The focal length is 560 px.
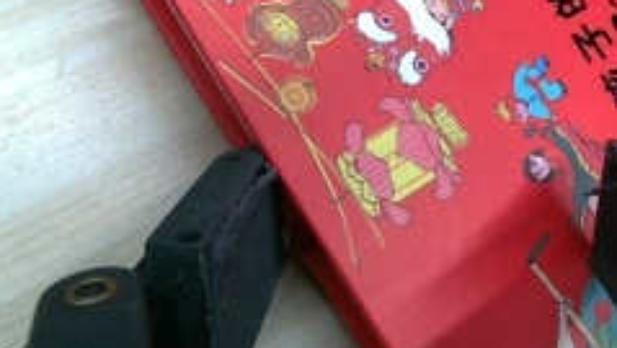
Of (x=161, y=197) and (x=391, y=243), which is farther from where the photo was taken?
(x=161, y=197)

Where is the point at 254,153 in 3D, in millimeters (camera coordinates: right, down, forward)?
(-8, -3, 89)

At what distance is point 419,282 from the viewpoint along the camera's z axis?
0.086 meters

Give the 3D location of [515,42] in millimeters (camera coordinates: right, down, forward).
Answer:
(39, -25, 100)

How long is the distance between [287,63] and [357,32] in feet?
0.045

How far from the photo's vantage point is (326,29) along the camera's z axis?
9.3 cm

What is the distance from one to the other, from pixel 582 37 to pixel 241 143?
0.070 meters

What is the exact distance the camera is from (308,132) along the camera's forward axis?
3.50 inches

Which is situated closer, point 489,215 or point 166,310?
point 166,310

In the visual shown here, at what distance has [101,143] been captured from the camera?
0.115 meters

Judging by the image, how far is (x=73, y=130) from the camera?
4.52 inches

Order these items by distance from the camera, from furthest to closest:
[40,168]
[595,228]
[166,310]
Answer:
[40,168]
[595,228]
[166,310]

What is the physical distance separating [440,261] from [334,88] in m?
0.033

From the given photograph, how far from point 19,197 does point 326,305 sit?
0.058m

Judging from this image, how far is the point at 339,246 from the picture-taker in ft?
0.280

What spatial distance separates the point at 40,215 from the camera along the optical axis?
0.108 m

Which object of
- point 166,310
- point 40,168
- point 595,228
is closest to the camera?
point 166,310

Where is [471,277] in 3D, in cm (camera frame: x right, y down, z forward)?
(2.6, 1.7, 8.8)

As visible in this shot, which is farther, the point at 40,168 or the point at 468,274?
the point at 40,168

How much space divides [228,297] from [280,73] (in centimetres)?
3.6

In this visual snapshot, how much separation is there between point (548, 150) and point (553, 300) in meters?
0.026

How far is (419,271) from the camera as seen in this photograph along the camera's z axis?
0.087m

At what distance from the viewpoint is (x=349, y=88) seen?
3.61 inches
